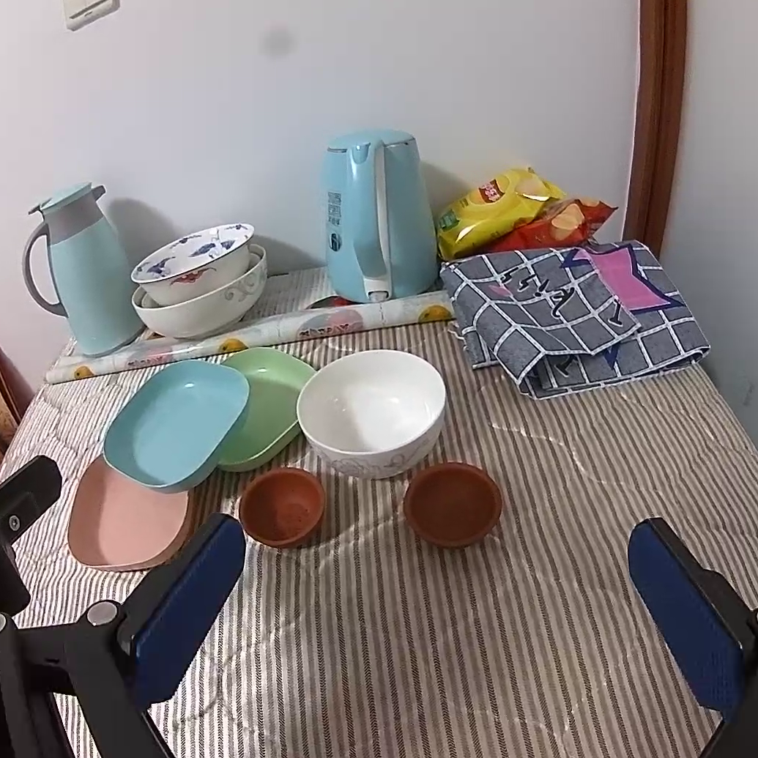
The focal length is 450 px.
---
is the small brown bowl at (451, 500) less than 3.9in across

Yes

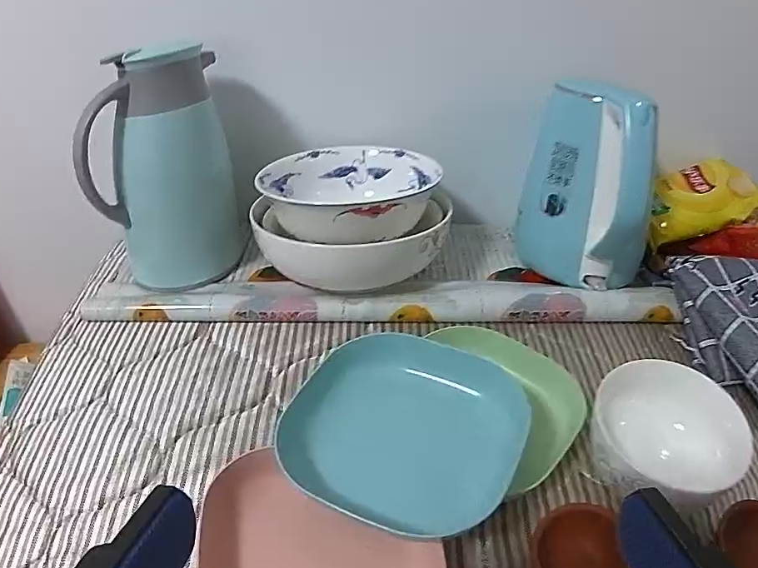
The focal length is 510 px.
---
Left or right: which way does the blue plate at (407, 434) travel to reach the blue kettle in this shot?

Left

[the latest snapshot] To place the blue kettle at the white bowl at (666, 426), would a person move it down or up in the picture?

Down

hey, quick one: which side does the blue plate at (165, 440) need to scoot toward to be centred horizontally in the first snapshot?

Right

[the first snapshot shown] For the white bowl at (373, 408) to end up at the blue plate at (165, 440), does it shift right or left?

Left

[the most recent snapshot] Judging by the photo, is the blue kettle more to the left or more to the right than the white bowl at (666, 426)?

Left

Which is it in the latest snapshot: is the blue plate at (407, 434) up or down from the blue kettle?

Down

